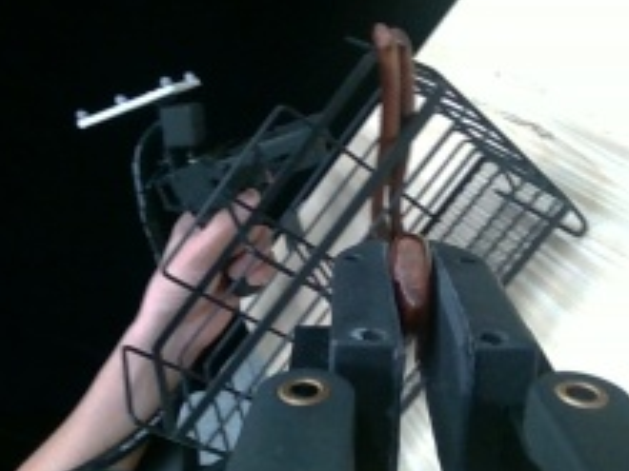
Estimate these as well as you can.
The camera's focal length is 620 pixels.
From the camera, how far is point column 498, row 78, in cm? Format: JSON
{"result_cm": 43.8}

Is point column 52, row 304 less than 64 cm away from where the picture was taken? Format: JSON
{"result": false}

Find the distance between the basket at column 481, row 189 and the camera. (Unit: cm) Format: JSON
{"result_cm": 38.9}

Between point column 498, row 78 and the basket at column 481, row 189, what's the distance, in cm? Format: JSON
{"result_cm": 9.9}

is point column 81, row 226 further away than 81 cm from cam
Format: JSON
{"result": true}

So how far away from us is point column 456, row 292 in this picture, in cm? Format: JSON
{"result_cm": 8.8}

